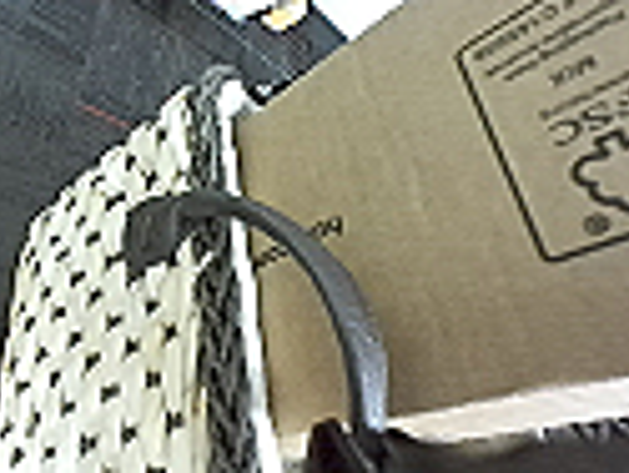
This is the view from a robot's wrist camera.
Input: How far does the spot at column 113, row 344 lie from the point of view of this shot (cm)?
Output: 19.2 cm
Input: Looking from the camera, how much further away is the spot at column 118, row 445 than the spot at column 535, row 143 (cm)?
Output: 3.0 cm
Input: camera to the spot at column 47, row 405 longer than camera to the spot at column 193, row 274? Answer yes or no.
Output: yes
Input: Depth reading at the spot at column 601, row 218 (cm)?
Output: 12.8 cm
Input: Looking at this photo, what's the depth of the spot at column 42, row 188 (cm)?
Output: 34.8 cm
